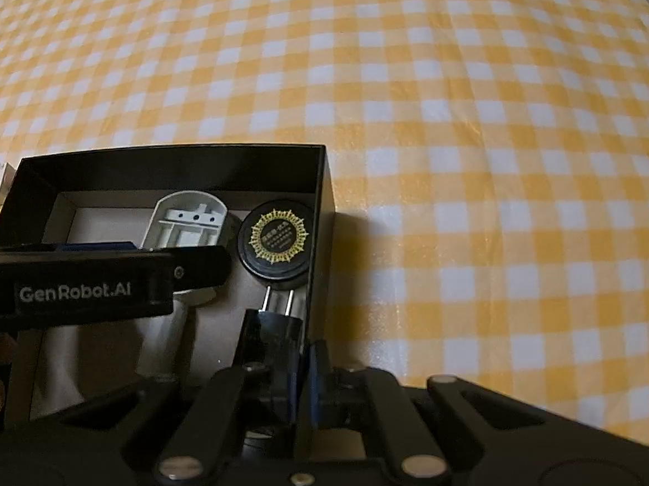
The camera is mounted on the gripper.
Query: How about the gold emblem, does it exceed 10 mm across? Answer yes or no.
Result: yes
Query: How far off is the yellow checked cloth from whoever took this picture (millimeters)?
Result: about 228 mm
